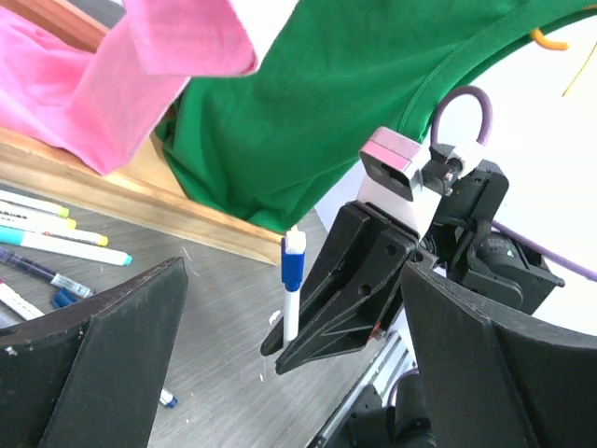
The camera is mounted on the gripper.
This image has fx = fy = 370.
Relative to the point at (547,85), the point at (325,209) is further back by 7.6 in.
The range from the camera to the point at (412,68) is 13.3 in.
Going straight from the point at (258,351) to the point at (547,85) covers 24.1 in.
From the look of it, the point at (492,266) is 12.1 in from the camera.
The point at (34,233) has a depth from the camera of 12.0 in.
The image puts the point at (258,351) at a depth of 17.6 in.
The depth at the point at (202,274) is 17.3 in.
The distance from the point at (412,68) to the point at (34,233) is 14.3 in.
